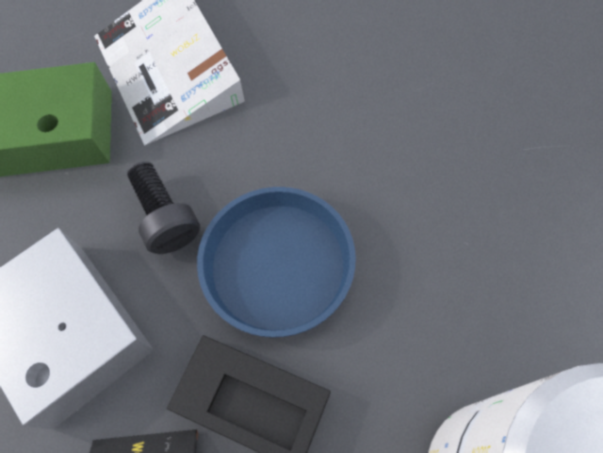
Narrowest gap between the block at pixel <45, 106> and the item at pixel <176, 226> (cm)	2.5 centimetres
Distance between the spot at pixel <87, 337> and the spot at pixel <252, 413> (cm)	8.5 centimetres
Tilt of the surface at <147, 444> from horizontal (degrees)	33 degrees
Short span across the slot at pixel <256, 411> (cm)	1.9 centimetres
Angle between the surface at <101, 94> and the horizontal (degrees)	90 degrees
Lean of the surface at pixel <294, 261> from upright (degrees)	90 degrees
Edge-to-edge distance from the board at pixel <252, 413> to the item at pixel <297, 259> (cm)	0.9 centimetres
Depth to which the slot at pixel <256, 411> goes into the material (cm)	0.5 centimetres
